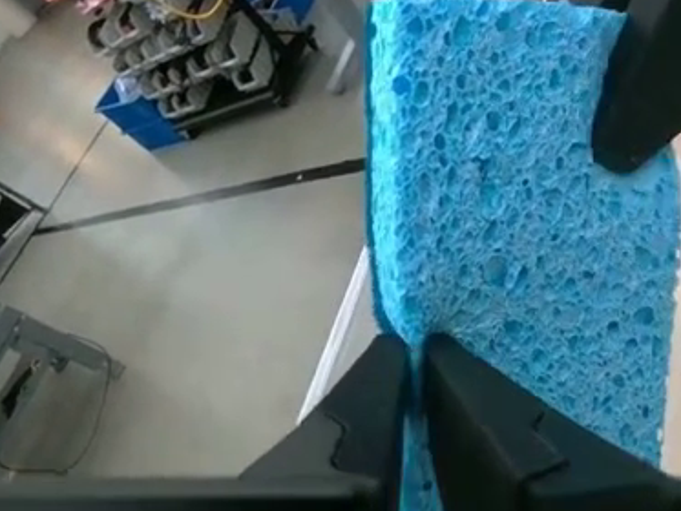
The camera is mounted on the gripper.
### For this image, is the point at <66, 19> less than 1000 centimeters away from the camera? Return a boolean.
True

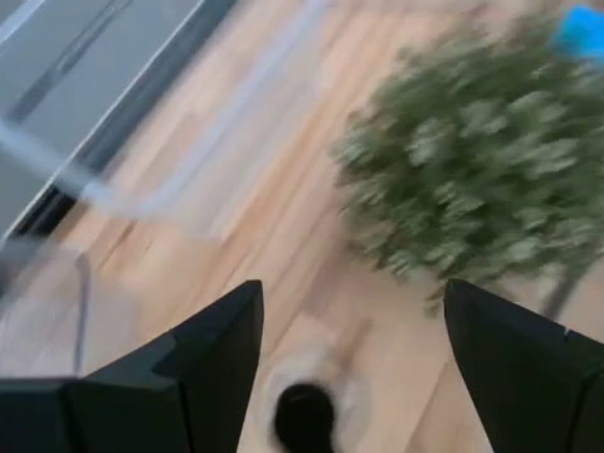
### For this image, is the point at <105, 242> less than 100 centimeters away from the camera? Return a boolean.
True

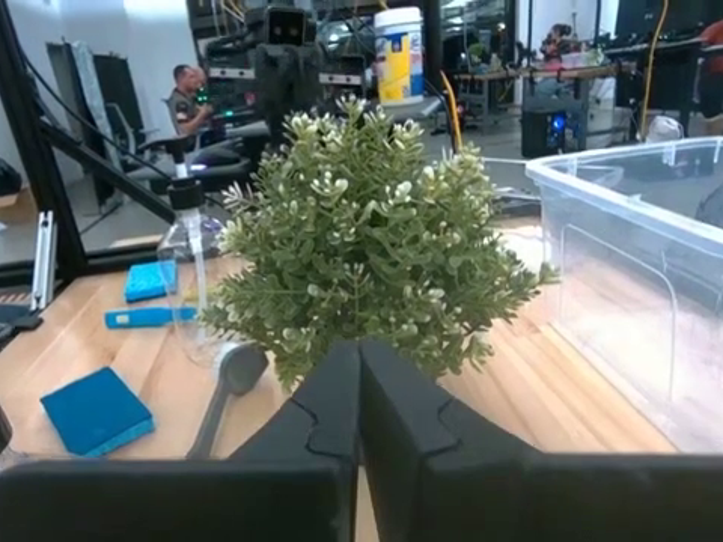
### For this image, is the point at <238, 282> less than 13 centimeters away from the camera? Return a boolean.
False

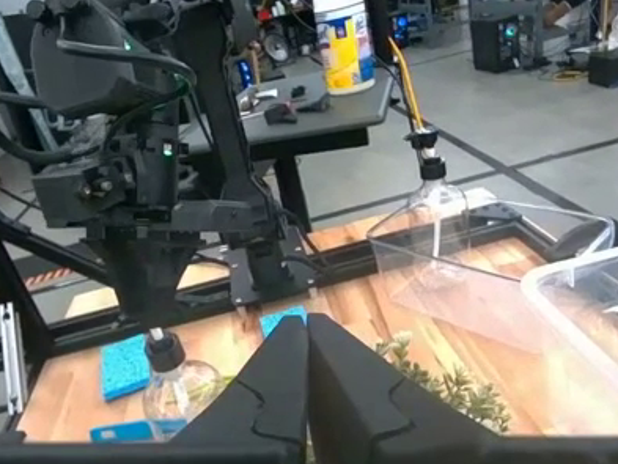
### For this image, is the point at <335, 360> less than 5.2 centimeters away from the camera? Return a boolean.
False

